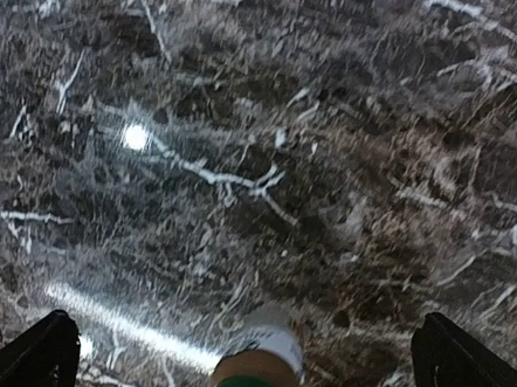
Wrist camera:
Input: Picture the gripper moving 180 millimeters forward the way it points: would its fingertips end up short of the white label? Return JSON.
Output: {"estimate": false}
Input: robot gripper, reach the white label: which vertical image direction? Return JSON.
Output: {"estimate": "down"}
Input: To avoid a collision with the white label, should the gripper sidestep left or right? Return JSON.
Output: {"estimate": "left"}
